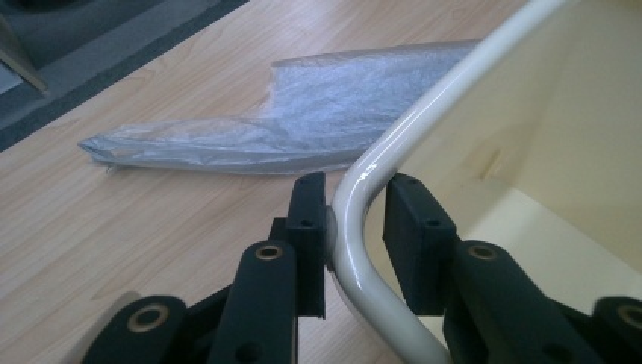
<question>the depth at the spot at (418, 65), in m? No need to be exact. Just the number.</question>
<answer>0.28</answer>
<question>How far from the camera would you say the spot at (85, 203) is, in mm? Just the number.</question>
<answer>262</answer>
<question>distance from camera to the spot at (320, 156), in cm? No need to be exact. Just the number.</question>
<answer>25</answer>
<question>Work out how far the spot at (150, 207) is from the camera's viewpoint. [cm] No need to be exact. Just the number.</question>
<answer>25</answer>
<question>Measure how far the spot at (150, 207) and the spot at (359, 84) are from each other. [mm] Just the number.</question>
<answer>195</answer>
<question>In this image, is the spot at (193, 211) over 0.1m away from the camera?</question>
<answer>yes</answer>
